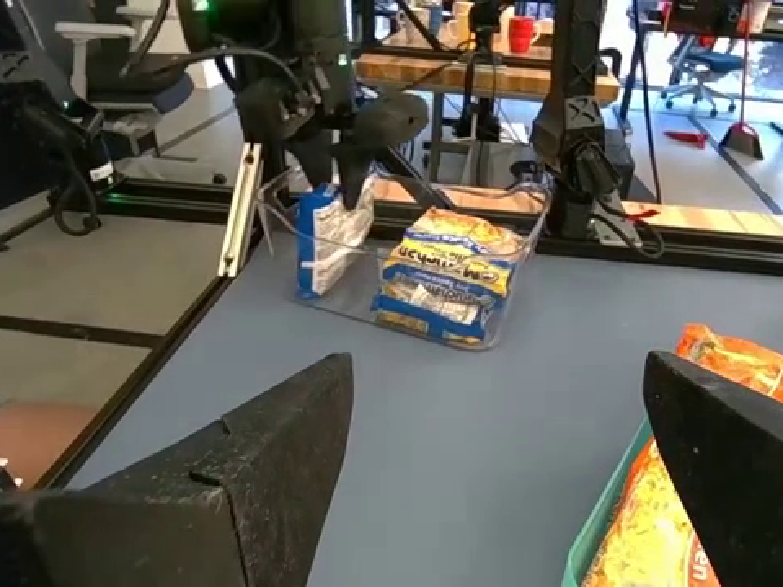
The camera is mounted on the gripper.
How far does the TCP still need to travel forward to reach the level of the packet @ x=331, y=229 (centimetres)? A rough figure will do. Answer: ~40 cm
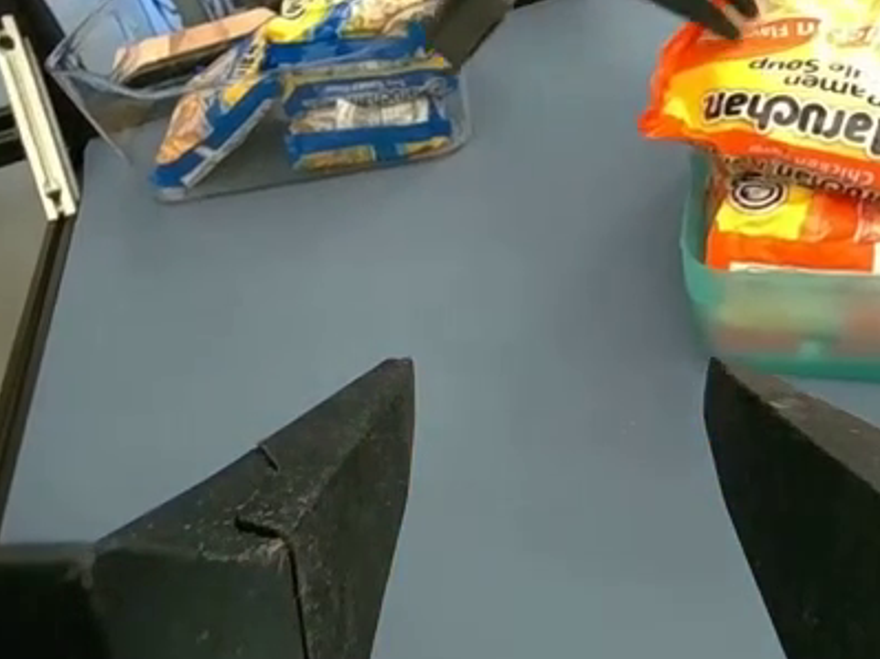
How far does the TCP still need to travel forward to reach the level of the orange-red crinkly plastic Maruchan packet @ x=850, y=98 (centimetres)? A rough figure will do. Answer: ~17 cm
